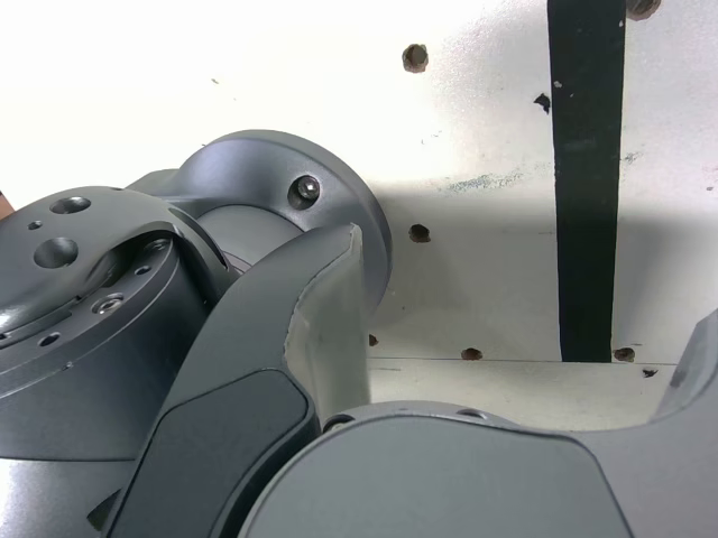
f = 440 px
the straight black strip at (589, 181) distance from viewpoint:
15.1 cm
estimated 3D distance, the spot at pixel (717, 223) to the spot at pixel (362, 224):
12.2 cm
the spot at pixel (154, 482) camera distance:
6.1 cm
